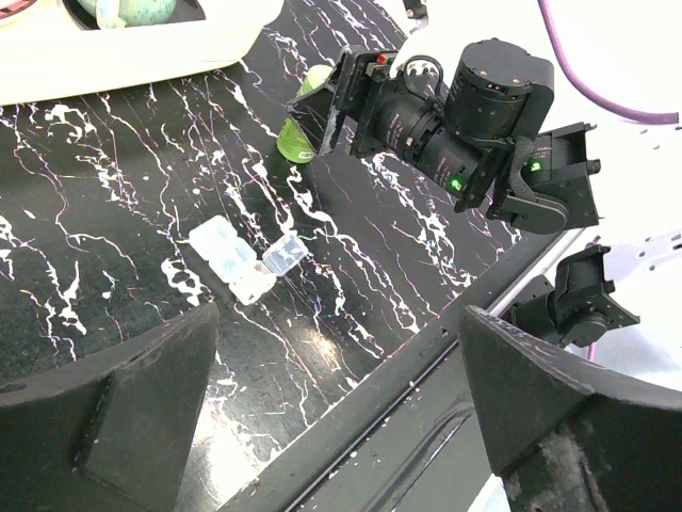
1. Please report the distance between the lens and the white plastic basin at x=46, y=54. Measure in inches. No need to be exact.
13
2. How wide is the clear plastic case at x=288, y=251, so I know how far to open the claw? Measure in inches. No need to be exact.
1
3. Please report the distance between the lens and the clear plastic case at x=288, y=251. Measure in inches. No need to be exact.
16
